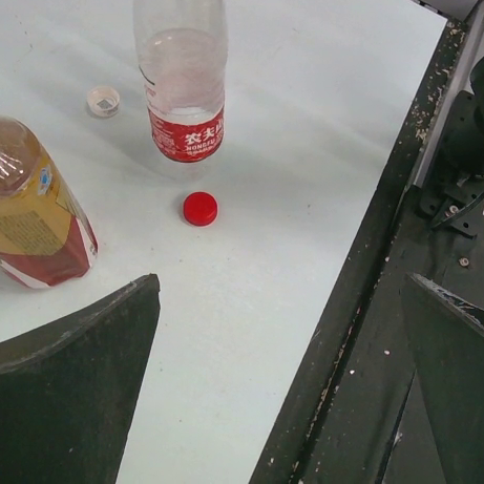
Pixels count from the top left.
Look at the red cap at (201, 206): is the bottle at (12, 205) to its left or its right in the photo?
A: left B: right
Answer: A: left
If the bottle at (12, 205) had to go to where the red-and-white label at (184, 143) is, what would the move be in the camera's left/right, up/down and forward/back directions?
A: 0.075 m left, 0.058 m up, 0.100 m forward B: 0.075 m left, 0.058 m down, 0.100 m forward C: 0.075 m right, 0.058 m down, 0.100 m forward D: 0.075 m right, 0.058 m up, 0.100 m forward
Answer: D: 0.075 m right, 0.058 m up, 0.100 m forward
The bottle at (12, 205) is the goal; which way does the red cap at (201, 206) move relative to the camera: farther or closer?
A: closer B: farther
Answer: A: closer
